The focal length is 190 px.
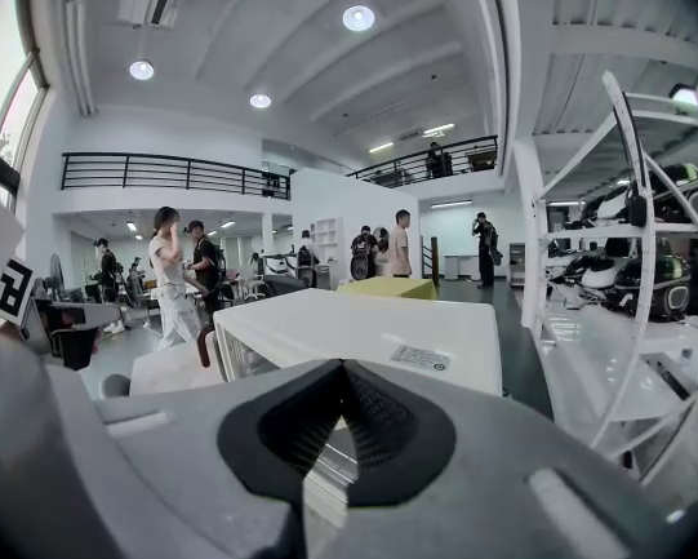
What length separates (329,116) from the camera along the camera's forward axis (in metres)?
4.949

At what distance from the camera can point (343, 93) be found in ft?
13.257

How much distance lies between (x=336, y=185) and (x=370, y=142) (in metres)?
3.660

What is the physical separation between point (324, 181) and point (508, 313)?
186.53 inches

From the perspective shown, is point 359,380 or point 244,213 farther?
point 244,213

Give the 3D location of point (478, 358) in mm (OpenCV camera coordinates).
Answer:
(109, 68, 144)

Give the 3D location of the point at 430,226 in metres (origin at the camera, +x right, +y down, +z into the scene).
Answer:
(2.249, -1.435, 5.018)

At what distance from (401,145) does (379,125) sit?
1.035 metres

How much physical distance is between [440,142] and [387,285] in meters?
6.133

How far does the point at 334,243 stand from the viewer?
178.33 inches

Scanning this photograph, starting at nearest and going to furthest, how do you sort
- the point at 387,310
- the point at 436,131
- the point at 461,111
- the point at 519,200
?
the point at 387,310 < the point at 519,200 < the point at 461,111 < the point at 436,131

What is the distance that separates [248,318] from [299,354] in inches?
5.97

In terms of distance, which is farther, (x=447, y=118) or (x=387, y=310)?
(x=447, y=118)

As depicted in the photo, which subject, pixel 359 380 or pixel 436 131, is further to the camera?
pixel 436 131

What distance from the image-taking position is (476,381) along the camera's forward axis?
117mm

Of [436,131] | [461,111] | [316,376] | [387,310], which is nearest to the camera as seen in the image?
[316,376]

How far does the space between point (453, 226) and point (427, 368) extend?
5.510 meters

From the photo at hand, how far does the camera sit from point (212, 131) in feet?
11.621

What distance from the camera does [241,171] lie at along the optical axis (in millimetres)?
4333

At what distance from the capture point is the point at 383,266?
3.606 metres

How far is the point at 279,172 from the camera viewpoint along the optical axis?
540.0cm

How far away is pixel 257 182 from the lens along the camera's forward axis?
4657 mm

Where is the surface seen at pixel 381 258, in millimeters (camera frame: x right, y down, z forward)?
(612, -389, 3643)
